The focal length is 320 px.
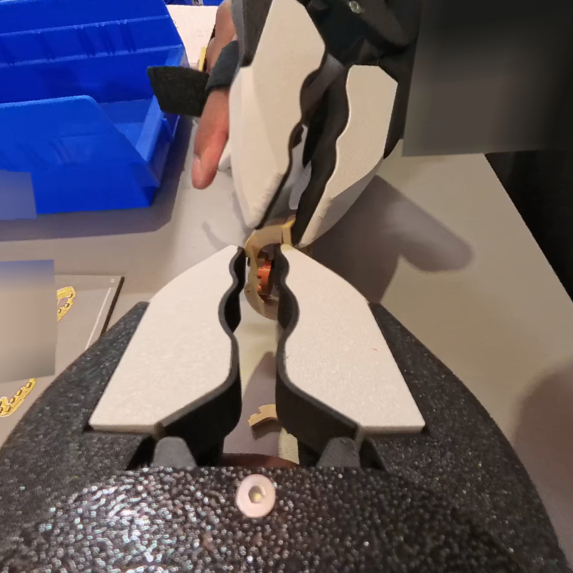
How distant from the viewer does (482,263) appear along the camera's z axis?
23.5cm

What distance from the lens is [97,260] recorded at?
0.798 ft

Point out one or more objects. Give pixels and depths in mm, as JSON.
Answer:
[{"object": "white tabletop", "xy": [439, 307], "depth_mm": 218}, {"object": "part stand blue bins", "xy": [33, 106], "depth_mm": 180}]

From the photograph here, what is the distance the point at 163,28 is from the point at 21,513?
413 millimetres

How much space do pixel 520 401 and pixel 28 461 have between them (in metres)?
0.217

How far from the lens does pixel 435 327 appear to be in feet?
0.691

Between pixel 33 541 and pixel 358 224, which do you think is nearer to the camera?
pixel 33 541

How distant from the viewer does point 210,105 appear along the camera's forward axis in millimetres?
135

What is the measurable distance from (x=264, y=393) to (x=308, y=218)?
0.366ft

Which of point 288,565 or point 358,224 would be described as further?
point 358,224

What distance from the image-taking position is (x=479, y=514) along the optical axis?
2.15 inches

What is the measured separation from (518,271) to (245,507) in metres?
0.245

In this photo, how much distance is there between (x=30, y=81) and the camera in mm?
340

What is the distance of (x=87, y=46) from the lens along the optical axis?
32.0cm

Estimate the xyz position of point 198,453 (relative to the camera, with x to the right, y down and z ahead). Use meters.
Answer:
(-0.020, 0.037, 0.073)

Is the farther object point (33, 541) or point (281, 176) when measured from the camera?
point (281, 176)

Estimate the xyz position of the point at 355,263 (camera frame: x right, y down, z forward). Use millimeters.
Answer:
(48, -17, 237)

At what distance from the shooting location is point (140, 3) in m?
0.297
